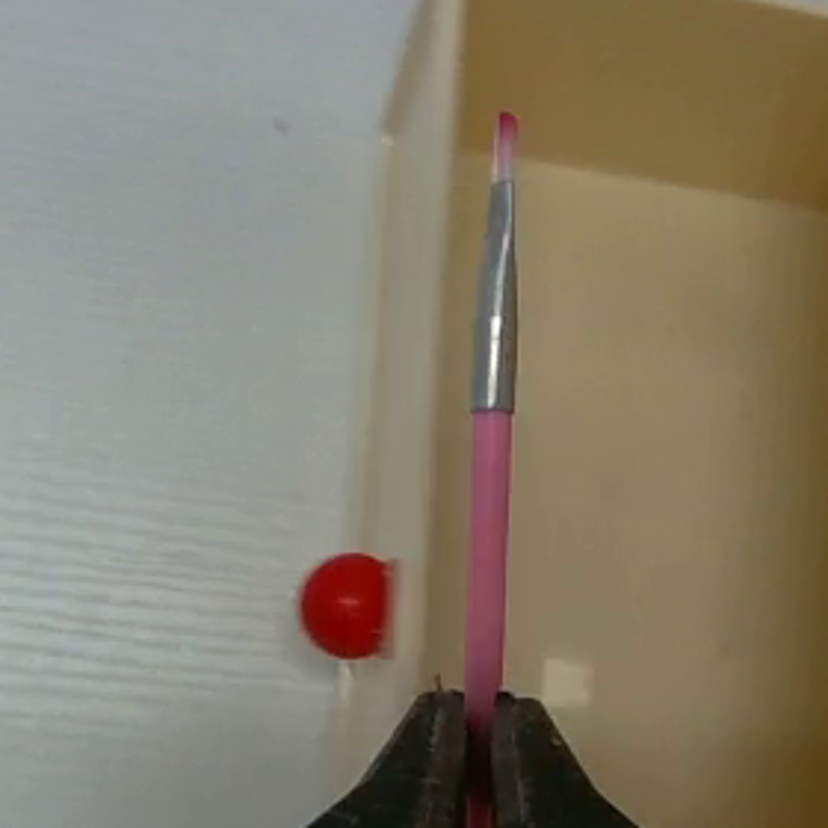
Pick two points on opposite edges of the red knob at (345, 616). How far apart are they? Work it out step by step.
True size ~ 1.9 cm
Endpoints: (345, 554), (345, 660)
Size in the image = 660 - 554 = 106 px
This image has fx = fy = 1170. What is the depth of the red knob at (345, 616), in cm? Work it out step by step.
Distance = focal length * true size / size in the image = 1170 * 1.9 / 106 = 21.0 cm
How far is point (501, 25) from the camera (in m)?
0.213
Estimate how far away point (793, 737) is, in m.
0.266
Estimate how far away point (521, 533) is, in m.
0.257
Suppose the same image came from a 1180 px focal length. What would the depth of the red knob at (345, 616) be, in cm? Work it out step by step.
Distance = focal length * true size / size in the image = 1180 * 1.9 / 106 = 21.2 cm
